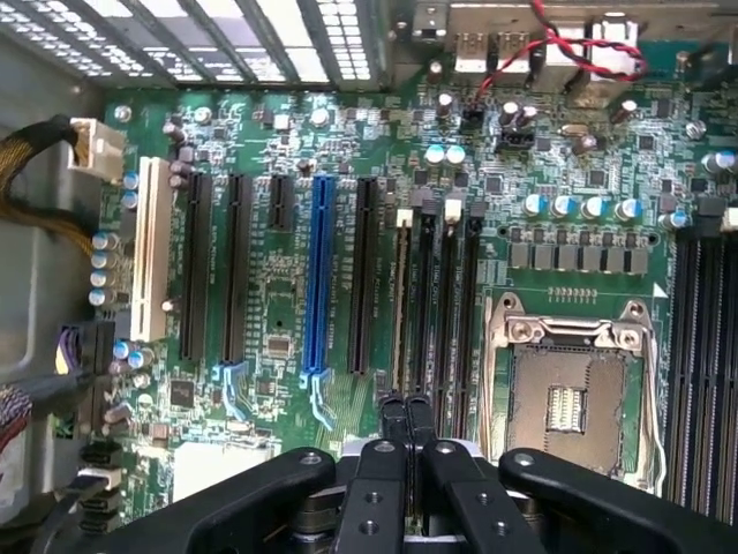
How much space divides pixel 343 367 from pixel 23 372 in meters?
0.141

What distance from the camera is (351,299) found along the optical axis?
0.206 meters

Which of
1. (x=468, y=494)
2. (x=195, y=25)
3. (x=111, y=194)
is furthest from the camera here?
(x=111, y=194)

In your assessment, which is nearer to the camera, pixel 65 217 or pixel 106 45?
pixel 106 45

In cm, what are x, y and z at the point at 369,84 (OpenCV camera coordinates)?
(0.1, -9.0, 20.7)

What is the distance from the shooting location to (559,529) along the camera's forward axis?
0.095 m

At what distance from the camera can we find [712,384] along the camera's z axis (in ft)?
0.639

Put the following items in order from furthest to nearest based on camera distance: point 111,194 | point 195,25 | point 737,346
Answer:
point 111,194, point 737,346, point 195,25

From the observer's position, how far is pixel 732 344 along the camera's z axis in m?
0.196

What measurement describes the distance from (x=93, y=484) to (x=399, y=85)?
0.238 metres

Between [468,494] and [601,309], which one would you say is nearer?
[468,494]

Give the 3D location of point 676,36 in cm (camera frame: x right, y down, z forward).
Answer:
(12.8, -10.2, 18.6)

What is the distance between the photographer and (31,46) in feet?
0.610

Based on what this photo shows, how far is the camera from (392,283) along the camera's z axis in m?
0.213

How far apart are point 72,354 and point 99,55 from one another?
12.8 cm

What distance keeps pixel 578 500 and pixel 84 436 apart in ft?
0.759

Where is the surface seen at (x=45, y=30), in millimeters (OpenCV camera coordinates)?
(-125, -97, 174)

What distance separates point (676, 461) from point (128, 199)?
279 mm

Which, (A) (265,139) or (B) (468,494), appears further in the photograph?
(A) (265,139)

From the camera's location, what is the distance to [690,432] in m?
0.201

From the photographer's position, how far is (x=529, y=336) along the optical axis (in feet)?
0.661

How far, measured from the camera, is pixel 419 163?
213 millimetres

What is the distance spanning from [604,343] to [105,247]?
9.38 inches
